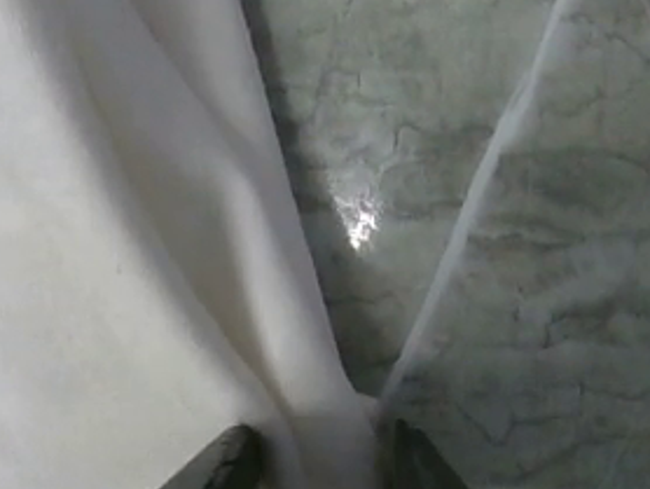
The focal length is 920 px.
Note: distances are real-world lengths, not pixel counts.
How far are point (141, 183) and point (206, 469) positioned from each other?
1.67 inches

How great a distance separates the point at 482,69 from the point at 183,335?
58 mm

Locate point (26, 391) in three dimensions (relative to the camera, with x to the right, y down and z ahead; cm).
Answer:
(-4.9, 2.4, 14.9)

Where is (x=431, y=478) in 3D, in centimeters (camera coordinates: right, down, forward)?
(1.4, 3.0, 11.6)

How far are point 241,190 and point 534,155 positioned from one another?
1.66 inches

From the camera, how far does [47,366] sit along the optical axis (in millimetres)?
147

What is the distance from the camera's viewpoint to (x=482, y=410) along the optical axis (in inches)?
5.74

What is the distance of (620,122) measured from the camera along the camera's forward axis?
0.125 metres

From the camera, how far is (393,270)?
0.143 meters

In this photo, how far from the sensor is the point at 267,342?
14.2cm

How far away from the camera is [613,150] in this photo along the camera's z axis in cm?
12.6

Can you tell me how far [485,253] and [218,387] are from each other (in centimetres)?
4.6

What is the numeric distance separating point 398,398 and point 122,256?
0.050 metres

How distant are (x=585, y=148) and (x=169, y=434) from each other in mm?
78

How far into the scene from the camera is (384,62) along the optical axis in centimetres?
13.3

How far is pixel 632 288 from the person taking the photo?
0.432 feet

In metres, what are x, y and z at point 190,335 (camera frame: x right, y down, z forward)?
(-0.020, 0.014, 0.139)

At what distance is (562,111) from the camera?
0.417 ft
